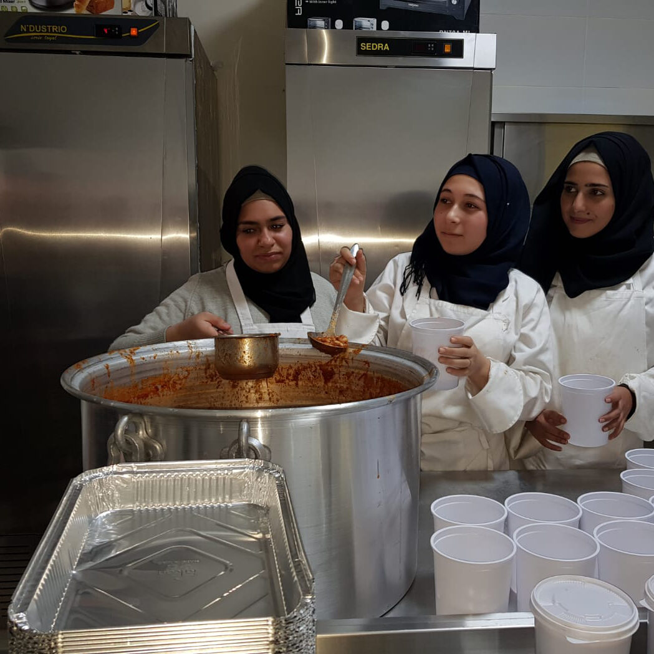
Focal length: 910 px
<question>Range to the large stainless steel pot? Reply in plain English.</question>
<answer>The depth is 1.34 m.</answer>
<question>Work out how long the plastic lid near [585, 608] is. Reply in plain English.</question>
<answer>Roughly 0.13 m at its longest.</answer>
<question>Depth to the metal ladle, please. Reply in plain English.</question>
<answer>Around 2.00 m.</answer>
